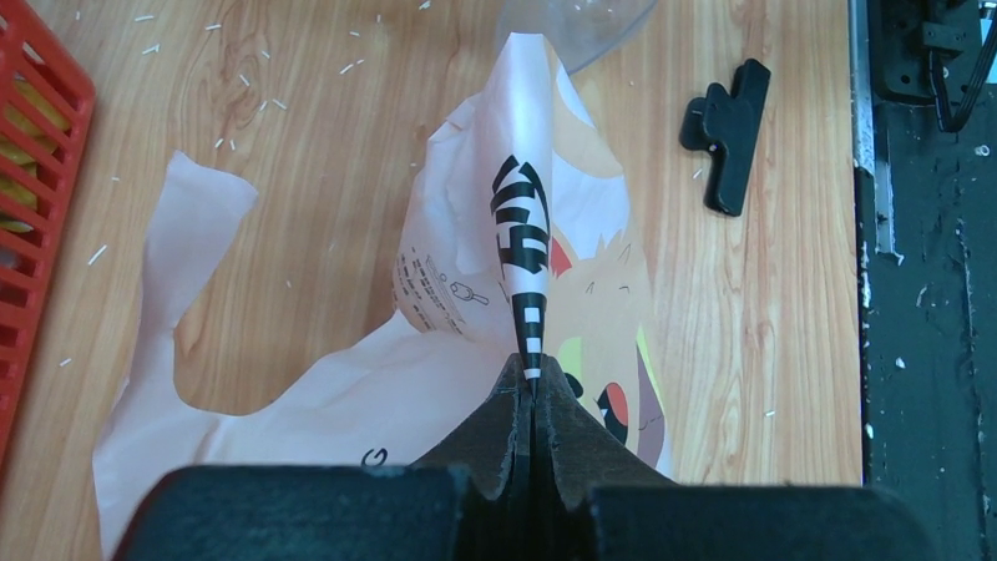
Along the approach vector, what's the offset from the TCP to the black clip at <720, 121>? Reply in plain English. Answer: It's 19.3 centimeters.
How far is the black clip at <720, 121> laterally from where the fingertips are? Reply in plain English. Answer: I'd say 10.5 centimeters right.
